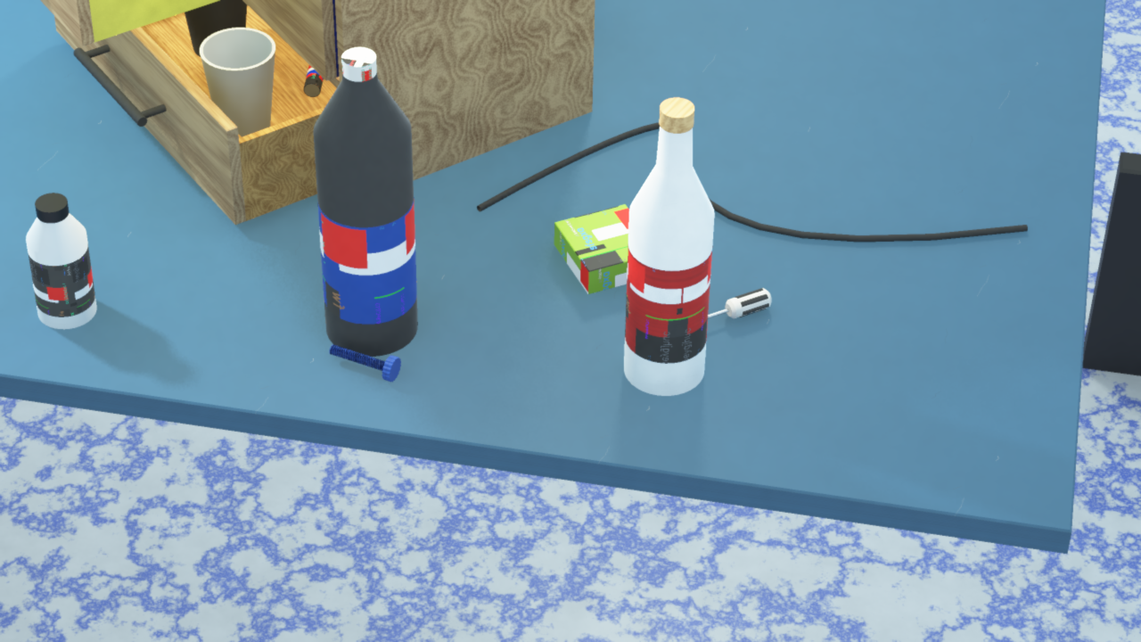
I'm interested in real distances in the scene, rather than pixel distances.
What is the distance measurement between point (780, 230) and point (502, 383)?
35.7cm

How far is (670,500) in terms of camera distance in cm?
347.8

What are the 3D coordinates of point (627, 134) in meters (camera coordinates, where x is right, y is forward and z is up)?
(0.059, 2.655, 0.196)

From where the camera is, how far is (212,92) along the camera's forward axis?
2583 millimetres

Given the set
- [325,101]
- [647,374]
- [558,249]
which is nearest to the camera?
[647,374]

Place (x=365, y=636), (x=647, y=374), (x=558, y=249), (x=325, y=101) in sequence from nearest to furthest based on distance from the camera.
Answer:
(x=647, y=374) < (x=558, y=249) < (x=325, y=101) < (x=365, y=636)

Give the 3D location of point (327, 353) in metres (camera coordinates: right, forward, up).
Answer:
(-0.230, 2.391, -0.031)

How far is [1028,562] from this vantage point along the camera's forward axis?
3.40m

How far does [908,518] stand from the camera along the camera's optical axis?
225.2 cm

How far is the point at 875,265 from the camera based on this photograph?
250.4 cm

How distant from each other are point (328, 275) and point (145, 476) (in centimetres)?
123.4

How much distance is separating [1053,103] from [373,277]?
0.83 meters

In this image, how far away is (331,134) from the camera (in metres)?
2.24

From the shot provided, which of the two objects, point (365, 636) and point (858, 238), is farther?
point (365, 636)

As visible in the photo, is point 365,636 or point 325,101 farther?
point 365,636

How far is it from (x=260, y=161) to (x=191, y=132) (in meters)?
0.09

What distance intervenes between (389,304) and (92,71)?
1.573ft

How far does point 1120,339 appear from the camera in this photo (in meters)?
3.65

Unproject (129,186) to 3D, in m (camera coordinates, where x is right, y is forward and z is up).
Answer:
(-0.451, 2.585, 0.137)

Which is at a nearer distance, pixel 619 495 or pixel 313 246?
pixel 313 246

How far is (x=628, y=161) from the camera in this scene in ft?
8.62

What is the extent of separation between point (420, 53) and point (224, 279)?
29.6 cm

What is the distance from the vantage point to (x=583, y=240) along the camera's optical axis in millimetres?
2480
